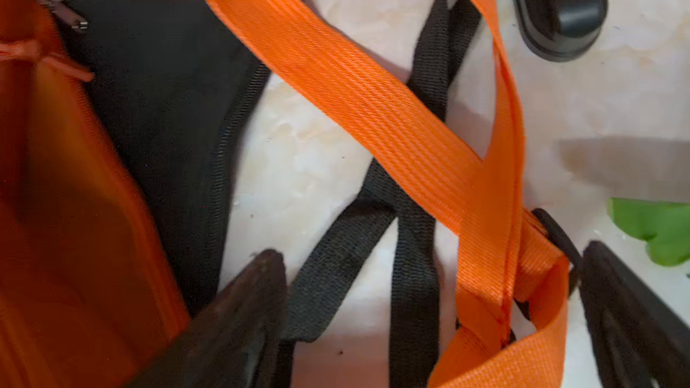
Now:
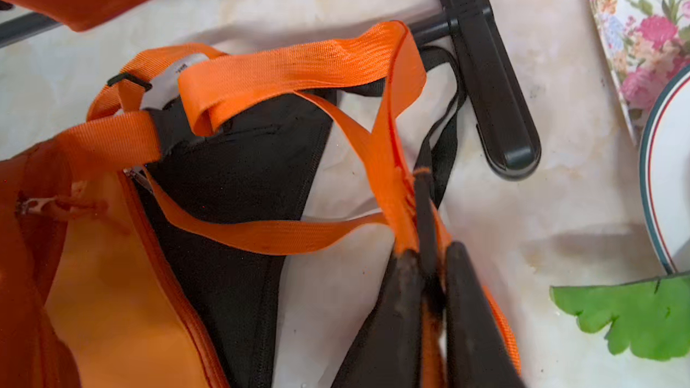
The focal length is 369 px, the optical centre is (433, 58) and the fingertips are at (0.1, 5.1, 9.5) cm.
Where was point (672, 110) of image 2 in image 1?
out of view
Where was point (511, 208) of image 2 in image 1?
[548, 95]
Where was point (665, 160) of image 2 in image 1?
out of view
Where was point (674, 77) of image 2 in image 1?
out of view
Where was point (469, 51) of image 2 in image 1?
out of view
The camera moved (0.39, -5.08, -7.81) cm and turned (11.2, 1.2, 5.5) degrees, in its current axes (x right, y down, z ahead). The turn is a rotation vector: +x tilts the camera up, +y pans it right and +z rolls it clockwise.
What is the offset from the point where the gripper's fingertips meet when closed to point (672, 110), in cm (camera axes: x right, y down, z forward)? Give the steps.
Same point in image 1: out of view, so can't triangulate
Estimated depth ≈ 25.4 cm
Right of the camera ≈ 16.5 cm
Down from the camera ≈ 3.4 cm
From the fingertips = (right, down, depth) - fingertips = (16.5, 3.4, 25.4) - (0.1, 5.1, 9.5) = (16.4, -1.7, 15.9) cm
If I closed now, would that point be between the fingertips? no
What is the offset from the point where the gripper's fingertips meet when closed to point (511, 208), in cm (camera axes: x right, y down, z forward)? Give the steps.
Same point in image 1: (548, 95)
Lens distortion: small, but non-square pixels can throw off triangulation
Estimated depth ≈ 26.5 cm
Right of the camera ≈ 5.6 cm
Down from the camera ≈ 10.1 cm
From the fingertips = (right, down, depth) - fingertips = (5.6, 10.1, 26.5) - (0.1, 5.1, 9.5) = (5.5, 5.0, 17.0) cm
If I closed now, would that point be between the fingertips? no
